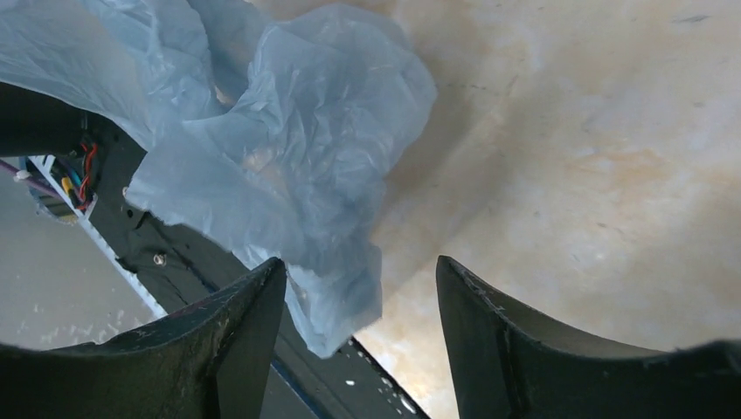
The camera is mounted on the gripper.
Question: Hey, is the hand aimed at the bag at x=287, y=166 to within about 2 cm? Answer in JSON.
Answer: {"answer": false}

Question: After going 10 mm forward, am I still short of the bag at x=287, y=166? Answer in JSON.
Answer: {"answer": true}

